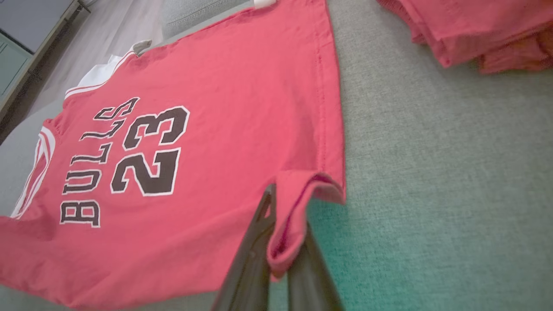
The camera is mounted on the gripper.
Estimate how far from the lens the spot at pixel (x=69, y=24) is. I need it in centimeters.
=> 207.9 cm.
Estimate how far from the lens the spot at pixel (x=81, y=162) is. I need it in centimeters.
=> 22.7 cm.
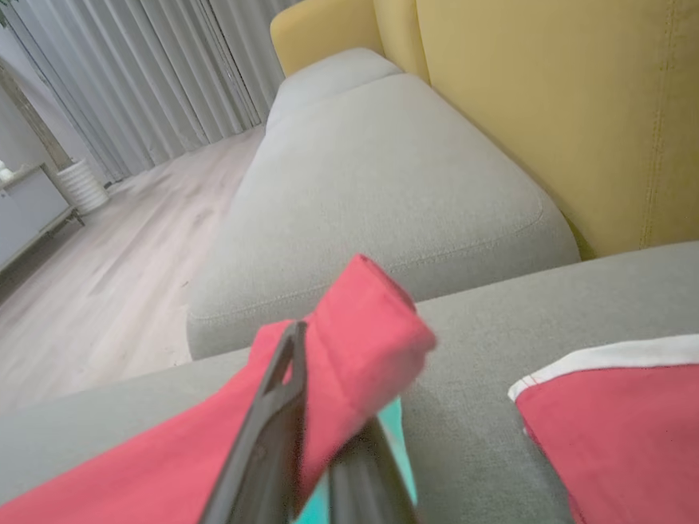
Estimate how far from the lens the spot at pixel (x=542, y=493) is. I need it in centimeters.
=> 20.4 cm.
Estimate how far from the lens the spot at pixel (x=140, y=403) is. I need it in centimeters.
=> 36.7 cm.
